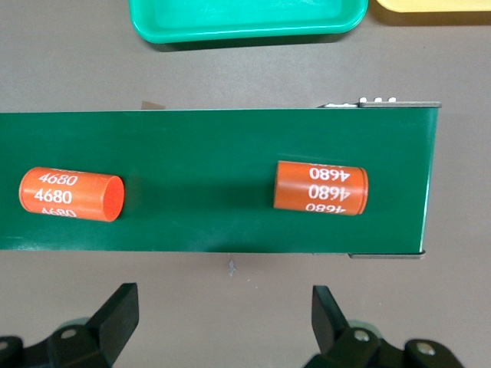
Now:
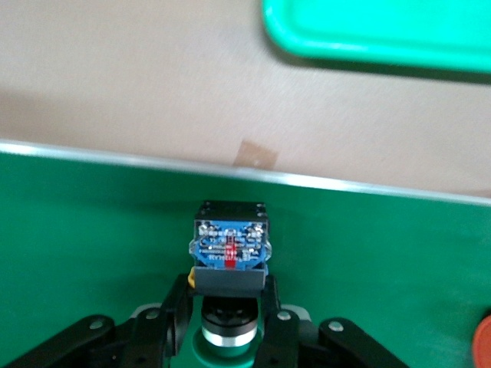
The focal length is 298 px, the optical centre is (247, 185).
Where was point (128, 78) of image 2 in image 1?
[69, 76]
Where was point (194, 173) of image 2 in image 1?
[91, 115]
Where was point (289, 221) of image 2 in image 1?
[143, 134]
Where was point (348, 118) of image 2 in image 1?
[202, 80]
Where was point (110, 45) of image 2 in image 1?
[56, 58]
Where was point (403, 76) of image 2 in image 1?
[229, 49]
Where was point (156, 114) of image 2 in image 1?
[89, 96]
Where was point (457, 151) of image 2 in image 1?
[275, 91]
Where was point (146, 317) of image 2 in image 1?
on the gripper
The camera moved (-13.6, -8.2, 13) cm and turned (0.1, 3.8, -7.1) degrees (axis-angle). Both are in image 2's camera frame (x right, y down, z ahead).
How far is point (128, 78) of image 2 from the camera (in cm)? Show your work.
Same point in image 1: (69, 76)
Lens distortion: small
Without the rotation = (69, 76) rotated by (-0.1, -3.8, 7.1) degrees = (57, 49)
Shift in x = 57 - 128 = -71 px
Pixels from centre = 57 - 247 = -190 px
Depth = (focal length * move right - pixels from centre * move ahead) / shift = (298 * (-13.6) - (-190) * 13) / (-71) = (-4052.8 - (-2470)) / (-71) = -1582.8 / (-71) = 22.3 cm
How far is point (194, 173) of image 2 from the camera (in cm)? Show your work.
Same point in image 1: (91, 115)
Lens distortion: small
Without the rotation = (91, 115) rotated by (-0.1, -3.8, 7.1) degrees = (75, 92)
Shift in x = 75 - 194 = -119 px
Pixels from centre = 75 - 247 = -172 px
Depth = (focal length * move right - pixels from centre * move ahead) / shift = (298 * (-13.6) - (-172) * 13) / (-119) = (-4052.8 - (-2236)) / (-119) = -1816.8 / (-119) = 15.3 cm
